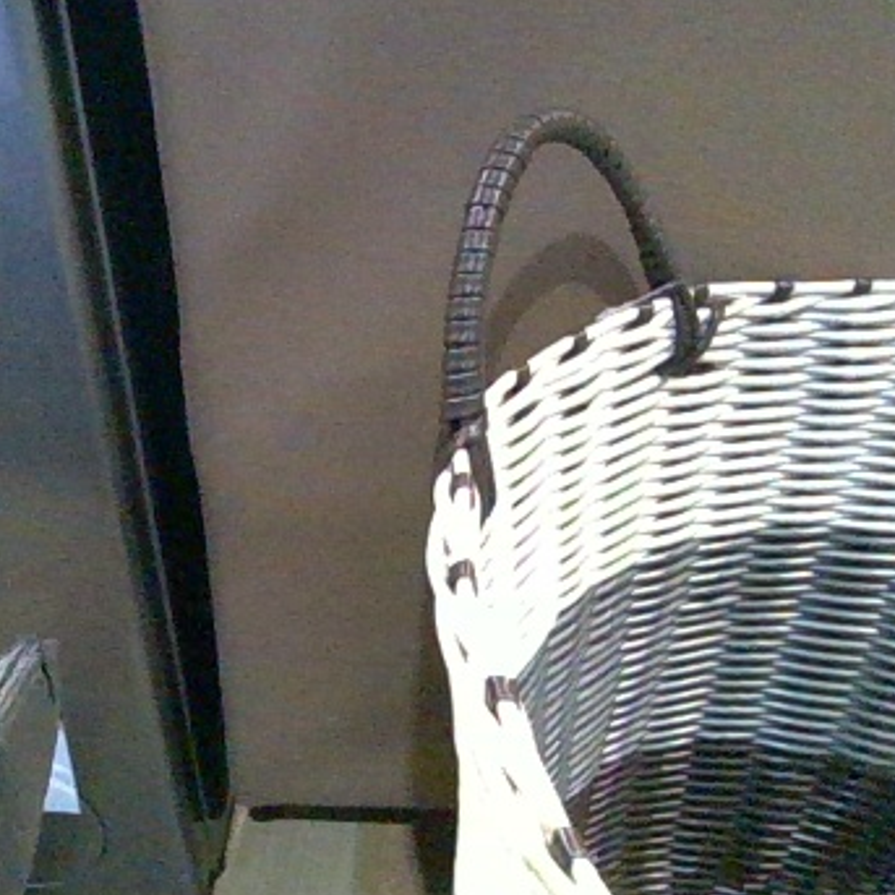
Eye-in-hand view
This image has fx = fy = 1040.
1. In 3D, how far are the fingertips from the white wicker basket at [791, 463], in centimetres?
Approximately 39.8cm.
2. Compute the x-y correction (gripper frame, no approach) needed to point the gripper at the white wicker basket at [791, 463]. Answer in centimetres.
17.6cm right and 17.5cm down.
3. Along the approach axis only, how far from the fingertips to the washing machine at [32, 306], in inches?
Approximately 12.2in.
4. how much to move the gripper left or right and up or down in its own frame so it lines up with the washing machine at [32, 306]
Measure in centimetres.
14.6cm left and 10.0cm down.
